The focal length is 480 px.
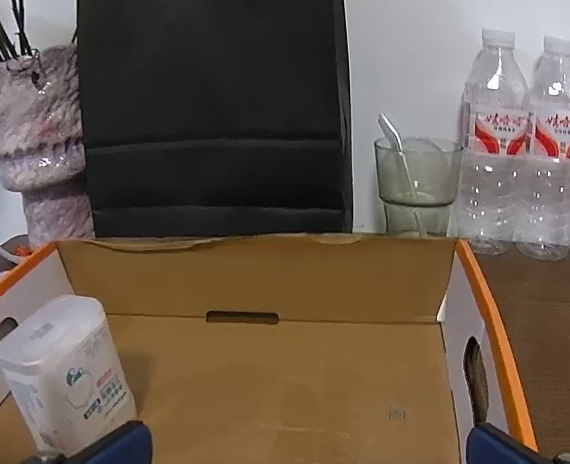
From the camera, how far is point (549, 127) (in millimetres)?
393

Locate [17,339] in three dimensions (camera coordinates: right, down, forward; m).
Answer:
(-0.141, 0.051, 0.221)

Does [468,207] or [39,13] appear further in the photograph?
[39,13]

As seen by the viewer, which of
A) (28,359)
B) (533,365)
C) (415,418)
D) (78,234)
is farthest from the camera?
(78,234)

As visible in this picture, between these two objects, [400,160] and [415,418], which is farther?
[400,160]

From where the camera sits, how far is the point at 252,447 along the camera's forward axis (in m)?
0.251

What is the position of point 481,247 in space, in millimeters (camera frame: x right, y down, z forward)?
(198, 12, 461)

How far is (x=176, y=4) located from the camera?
38.7 cm

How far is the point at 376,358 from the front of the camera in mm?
315

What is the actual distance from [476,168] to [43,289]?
39.5 centimetres

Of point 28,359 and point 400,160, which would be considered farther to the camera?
point 400,160

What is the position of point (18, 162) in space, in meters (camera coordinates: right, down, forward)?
(-0.285, -0.085, 0.461)

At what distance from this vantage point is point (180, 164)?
43.3 cm

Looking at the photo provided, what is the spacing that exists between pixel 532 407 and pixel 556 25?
0.372 m

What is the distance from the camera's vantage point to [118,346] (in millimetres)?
349

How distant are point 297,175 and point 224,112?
0.275 feet

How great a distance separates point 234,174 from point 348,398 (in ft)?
0.741

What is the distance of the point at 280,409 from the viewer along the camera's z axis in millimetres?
278

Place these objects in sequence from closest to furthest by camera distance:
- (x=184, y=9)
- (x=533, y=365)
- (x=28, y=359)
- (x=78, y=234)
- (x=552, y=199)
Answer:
1. (x=28, y=359)
2. (x=533, y=365)
3. (x=184, y=9)
4. (x=552, y=199)
5. (x=78, y=234)

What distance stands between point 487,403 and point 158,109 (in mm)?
358

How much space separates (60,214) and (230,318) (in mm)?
263

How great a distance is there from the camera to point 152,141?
0.433 metres

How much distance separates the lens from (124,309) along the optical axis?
388 mm
